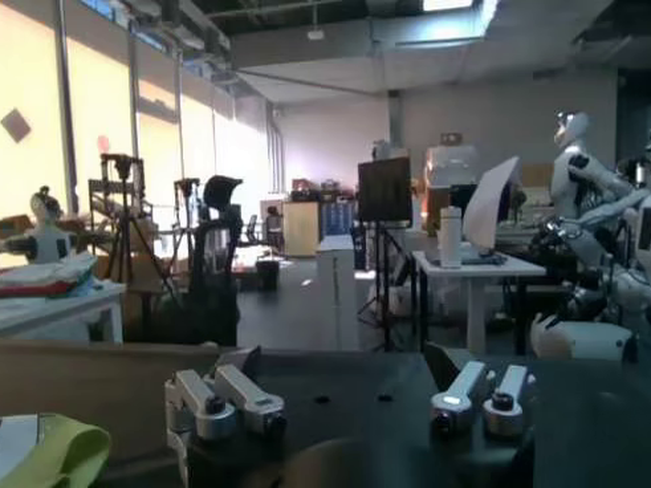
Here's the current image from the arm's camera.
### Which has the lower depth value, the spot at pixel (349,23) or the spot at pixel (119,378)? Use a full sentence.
In the depth comparison of the spot at pixel (349,23) and the spot at pixel (119,378), the closer one is the spot at pixel (119,378).

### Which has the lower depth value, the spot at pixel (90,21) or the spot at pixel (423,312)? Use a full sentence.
In the depth comparison of the spot at pixel (90,21) and the spot at pixel (423,312), the closer one is the spot at pixel (423,312).

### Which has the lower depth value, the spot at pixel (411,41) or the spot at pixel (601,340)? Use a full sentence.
In the depth comparison of the spot at pixel (411,41) and the spot at pixel (601,340), the closer one is the spot at pixel (601,340).

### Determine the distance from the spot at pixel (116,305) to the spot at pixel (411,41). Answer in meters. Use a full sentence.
The 3D distance between the spot at pixel (116,305) and the spot at pixel (411,41) comes to 6.03 m.

